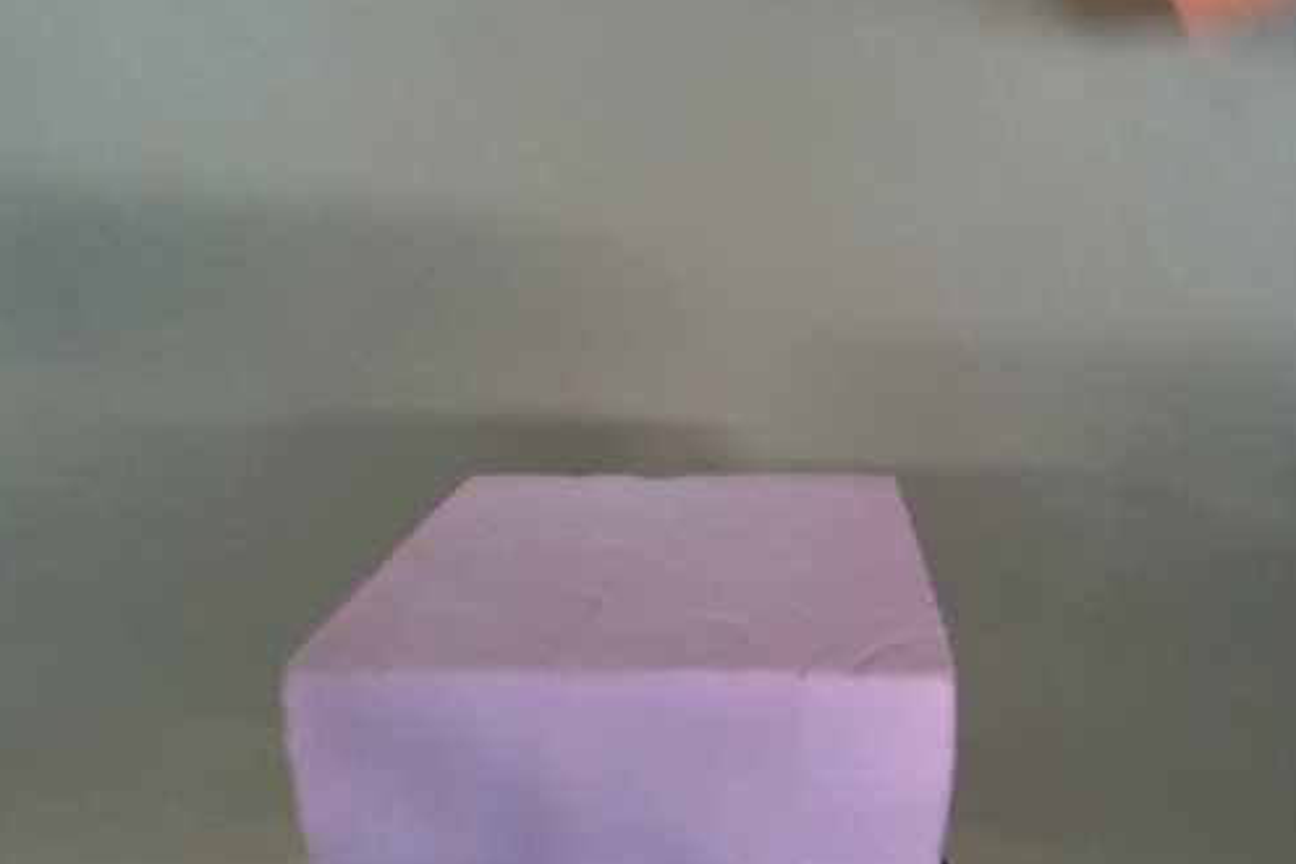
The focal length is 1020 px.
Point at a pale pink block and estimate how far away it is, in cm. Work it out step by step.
Position in the image: (632, 718)
Endpoints: (289, 731), (951, 731)
Size in pixels = 951 - 289 = 662 px
True size ≈ 6.2 cm
Depth = focal length * true size / size in pixels = 1020 * 6.2 / 662 = 9.6 cm
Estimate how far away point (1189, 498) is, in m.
0.21
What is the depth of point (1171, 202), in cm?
19.8
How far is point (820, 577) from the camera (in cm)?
11.2
